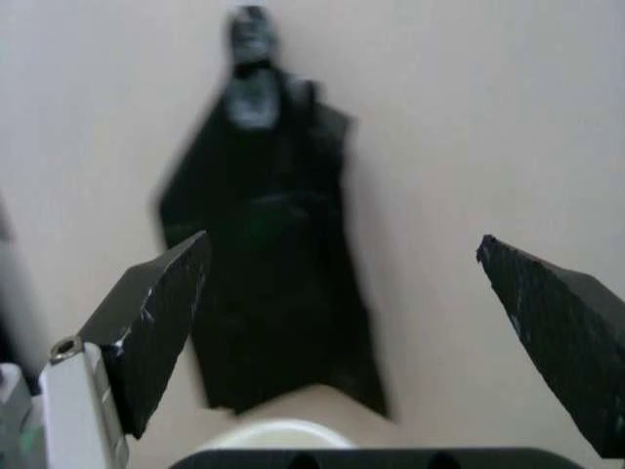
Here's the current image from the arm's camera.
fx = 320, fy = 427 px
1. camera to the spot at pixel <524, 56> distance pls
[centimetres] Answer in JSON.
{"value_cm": 35.0}
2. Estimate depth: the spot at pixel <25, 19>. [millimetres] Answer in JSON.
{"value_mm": 521}
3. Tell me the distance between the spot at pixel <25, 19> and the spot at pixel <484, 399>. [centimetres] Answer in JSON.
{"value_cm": 84.4}
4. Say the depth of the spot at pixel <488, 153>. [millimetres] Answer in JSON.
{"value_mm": 380}
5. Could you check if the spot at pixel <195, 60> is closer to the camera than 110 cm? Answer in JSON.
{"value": true}
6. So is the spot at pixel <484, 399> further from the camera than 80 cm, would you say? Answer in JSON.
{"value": false}
